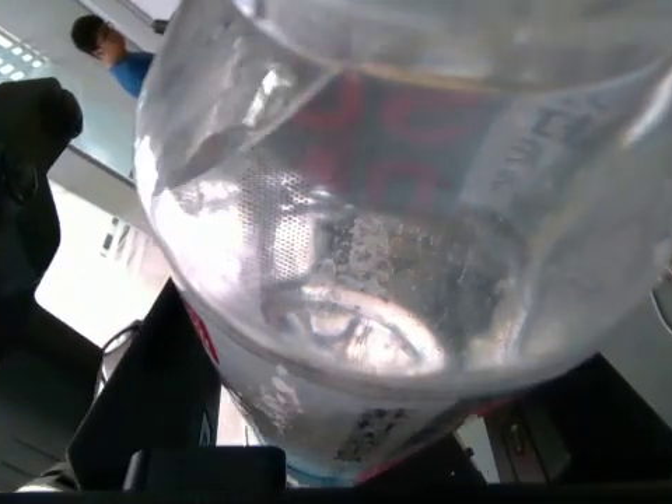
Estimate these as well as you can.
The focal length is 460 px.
### Please estimate how far the spot at column 24, row 186 lies from the spot at column 20, row 265. Measure in meters. Reply in plain English.
I'd say 0.045m.

### Could you estimate how far the spot at column 20, row 265 is from the camera? Measure in meters. Reply in plain English.
About 0.150m.

### From the camera's point of view, which is nearer: the spot at column 24, row 186 or the spot at column 3, row 305? Reply in plain English.
The nearer one is the spot at column 24, row 186.

### From this vantage point, how far off is the spot at column 17, row 300? Measure in meters. Reply in plain English.
Close to 0.156m.

